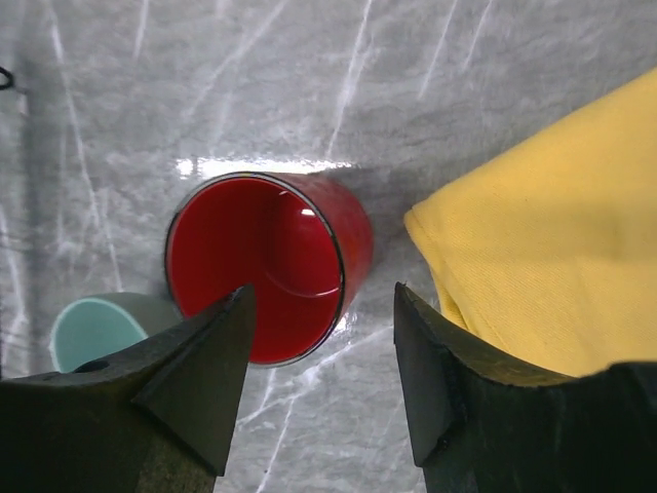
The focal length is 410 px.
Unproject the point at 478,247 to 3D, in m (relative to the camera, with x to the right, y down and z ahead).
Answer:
(0.071, 0.001, 0.201)

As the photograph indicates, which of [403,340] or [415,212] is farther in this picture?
[415,212]

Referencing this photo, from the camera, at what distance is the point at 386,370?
0.857 feet

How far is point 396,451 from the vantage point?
27.0 cm

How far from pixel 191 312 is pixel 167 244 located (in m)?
0.04

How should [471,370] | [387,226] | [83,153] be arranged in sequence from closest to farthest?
[471,370] < [387,226] < [83,153]

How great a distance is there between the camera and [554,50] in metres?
0.20

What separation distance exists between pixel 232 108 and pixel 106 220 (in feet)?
0.44

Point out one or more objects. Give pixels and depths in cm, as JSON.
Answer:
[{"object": "red mug", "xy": [268, 267], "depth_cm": 25.7}]

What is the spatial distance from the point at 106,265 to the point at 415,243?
0.23 metres

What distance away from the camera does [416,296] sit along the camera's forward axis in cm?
12.6

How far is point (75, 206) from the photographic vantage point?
1.002 feet

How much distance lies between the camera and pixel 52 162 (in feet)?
0.99

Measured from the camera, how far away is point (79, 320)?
253 millimetres

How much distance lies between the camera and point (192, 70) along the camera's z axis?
0.26 m

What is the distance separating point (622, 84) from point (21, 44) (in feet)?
1.27

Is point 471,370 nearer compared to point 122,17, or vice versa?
point 471,370

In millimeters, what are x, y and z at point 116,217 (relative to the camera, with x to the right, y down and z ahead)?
(-163, -20, 297)
